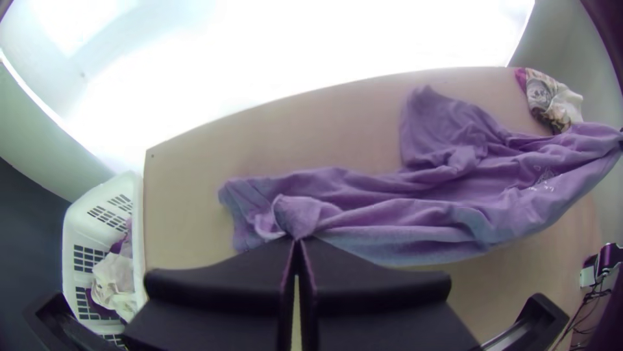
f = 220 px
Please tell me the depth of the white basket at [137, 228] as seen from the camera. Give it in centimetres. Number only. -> 31.6
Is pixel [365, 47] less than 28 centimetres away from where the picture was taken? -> Nope
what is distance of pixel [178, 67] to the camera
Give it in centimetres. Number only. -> 49.6
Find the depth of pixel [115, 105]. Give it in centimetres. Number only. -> 48.8
